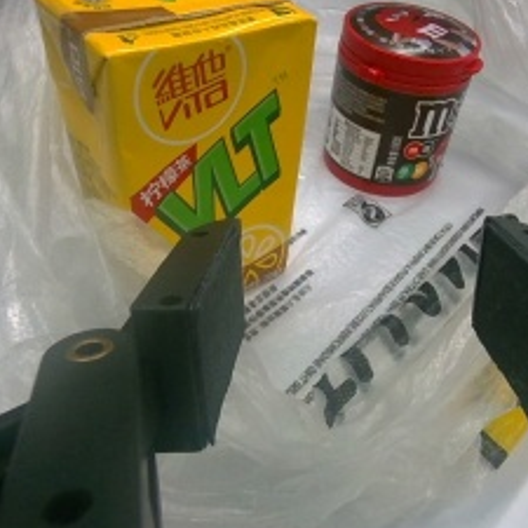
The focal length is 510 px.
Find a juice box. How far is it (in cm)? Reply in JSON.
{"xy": [184, 120], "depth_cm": 13.7}
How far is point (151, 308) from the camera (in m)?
0.075
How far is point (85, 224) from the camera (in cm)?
12.8
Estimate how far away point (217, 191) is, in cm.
16.2
